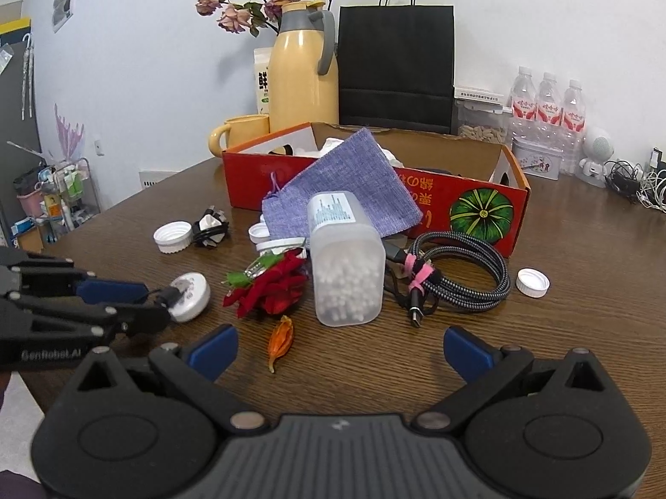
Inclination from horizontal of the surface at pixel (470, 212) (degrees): 88
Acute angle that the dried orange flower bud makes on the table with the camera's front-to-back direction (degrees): 20
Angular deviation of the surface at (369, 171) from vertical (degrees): 1
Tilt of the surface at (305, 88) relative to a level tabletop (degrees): 90
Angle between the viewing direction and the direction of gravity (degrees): 59
